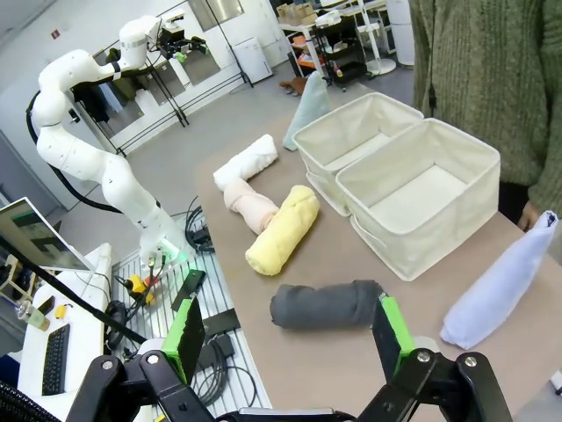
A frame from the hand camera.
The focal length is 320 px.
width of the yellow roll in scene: 3.0 inches
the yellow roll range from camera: 26.5 inches
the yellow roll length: 8.6 inches
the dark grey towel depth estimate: 20.2 inches
